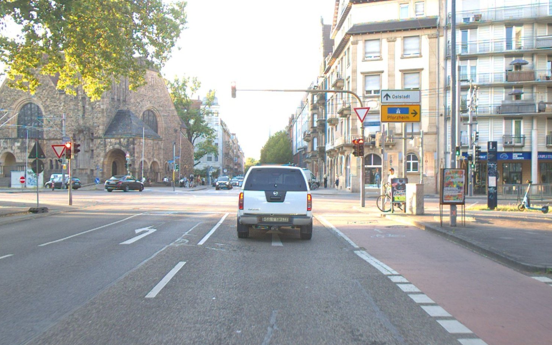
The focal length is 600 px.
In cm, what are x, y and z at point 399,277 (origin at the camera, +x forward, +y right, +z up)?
(902, 187, -152)

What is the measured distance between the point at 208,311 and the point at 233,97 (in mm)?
24827

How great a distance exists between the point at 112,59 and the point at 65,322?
92.8 feet

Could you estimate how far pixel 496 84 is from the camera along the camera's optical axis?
55.0m

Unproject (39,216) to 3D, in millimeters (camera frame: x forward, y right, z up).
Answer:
(24480, -9582, -1708)

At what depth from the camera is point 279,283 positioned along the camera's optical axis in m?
8.48

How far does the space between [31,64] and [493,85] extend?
3971cm

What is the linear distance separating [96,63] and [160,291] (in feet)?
96.3

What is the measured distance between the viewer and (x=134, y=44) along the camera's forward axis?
27.5 metres

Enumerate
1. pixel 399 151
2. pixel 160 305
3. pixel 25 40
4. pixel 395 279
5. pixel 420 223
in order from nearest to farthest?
pixel 160 305
pixel 395 279
pixel 420 223
pixel 25 40
pixel 399 151

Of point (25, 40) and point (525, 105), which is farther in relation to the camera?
point (525, 105)

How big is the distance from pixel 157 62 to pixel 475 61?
117ft

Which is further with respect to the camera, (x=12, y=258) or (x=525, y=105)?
(x=525, y=105)

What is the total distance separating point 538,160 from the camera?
5763 centimetres

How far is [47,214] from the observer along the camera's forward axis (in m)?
25.5

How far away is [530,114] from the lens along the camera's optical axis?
53.9 meters

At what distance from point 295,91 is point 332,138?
151 feet

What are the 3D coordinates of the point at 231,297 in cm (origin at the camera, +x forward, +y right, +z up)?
(753, -56, -150)

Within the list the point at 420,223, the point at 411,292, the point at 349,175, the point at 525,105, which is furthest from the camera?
the point at 349,175

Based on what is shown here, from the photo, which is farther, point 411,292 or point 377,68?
point 377,68

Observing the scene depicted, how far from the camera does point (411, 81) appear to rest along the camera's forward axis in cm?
5857

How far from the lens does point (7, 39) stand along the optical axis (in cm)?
3435

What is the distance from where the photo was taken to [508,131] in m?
55.2
